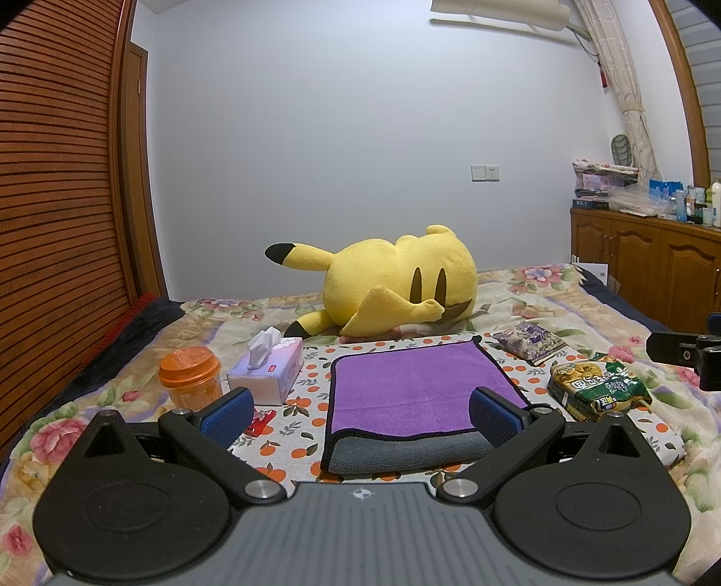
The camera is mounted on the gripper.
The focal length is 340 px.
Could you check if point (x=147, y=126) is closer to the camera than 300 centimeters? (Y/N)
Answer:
Y
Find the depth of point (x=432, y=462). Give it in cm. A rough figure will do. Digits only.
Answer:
36
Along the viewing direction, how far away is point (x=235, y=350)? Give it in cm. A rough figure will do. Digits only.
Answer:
79
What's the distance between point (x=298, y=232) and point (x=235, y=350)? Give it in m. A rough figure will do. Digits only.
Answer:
1.19
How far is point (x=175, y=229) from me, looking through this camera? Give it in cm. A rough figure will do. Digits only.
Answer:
181
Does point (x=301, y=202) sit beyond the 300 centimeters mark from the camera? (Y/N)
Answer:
N
